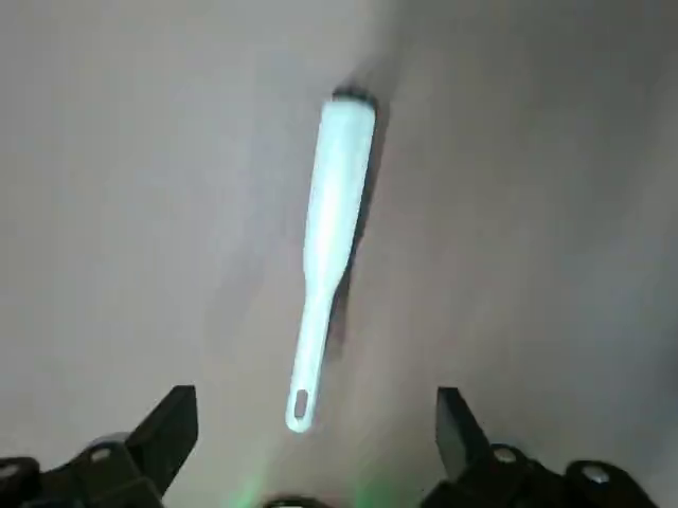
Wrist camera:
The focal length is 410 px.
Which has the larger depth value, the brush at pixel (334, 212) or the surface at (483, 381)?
The surface at (483, 381).
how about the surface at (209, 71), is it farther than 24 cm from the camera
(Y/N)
Y.
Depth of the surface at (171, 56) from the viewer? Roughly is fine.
32 cm.
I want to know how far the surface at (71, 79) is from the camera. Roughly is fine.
33 cm.
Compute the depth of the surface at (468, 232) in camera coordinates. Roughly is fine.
36 cm.
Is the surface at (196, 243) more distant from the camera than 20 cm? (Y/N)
Y.
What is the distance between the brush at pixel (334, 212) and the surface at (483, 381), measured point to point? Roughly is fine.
25 cm.
